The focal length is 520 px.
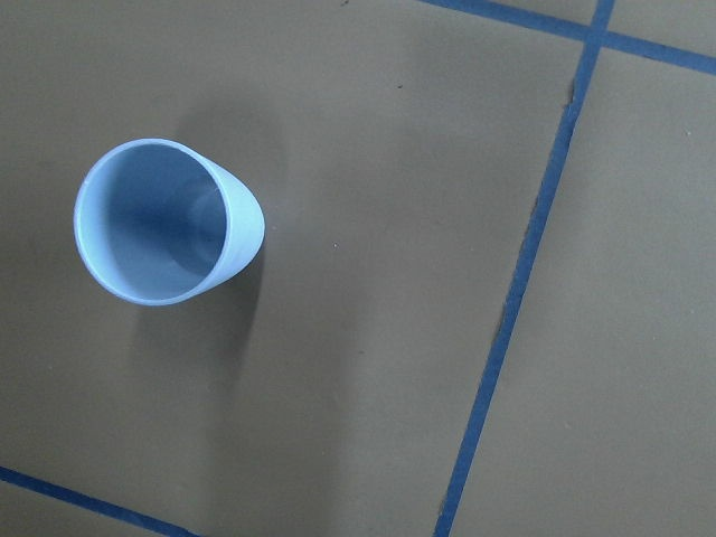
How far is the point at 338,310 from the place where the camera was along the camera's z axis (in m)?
0.34

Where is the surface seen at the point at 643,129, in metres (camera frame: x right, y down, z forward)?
(0.178, -0.086, 0.323)

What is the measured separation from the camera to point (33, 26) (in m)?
0.35

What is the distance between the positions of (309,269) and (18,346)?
21.6cm

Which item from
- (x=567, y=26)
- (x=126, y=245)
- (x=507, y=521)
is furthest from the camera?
(x=507, y=521)

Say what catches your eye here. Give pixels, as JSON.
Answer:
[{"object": "water", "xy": [190, 235]}]

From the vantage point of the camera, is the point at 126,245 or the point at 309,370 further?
the point at 309,370

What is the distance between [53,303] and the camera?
1.188ft

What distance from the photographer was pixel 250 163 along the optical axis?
34.4cm

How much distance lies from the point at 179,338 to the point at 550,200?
0.865 feet

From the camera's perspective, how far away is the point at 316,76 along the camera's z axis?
0.34m

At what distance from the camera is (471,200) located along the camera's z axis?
0.33m

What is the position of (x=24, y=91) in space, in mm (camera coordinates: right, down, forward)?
(-231, -121, 354)

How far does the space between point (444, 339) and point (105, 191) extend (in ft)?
0.72

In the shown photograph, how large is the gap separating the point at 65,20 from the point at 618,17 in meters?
0.36

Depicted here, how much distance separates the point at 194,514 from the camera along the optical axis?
36.2 cm

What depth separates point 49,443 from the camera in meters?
0.37

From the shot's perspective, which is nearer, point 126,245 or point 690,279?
point 126,245
